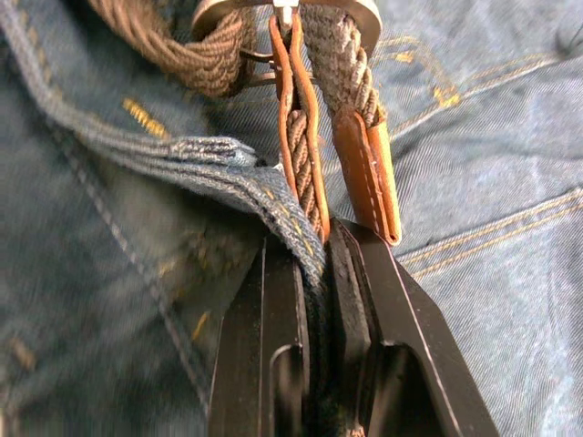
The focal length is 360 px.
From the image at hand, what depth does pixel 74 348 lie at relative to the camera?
102 millimetres

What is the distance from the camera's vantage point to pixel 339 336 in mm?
63

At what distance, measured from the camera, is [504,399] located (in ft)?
0.52

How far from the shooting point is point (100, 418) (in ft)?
0.33

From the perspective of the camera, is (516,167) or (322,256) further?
(516,167)

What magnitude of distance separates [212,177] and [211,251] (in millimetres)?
42

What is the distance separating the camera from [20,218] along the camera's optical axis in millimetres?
106

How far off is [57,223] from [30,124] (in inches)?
1.27

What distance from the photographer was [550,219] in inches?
7.50

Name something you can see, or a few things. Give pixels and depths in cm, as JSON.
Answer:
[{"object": "braided belt", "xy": [308, 196], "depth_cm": 8.3}]

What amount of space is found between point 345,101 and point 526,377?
0.527 feet

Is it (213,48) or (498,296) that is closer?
(213,48)

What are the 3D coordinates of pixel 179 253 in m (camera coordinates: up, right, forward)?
(-0.012, -0.035, 0.112)

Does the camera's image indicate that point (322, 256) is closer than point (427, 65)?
Yes

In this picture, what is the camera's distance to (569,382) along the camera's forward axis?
174 mm

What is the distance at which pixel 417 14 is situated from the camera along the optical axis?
0.19m

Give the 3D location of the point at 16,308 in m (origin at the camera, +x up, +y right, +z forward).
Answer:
(-0.026, -0.077, 0.101)

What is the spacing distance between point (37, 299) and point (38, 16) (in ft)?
0.26
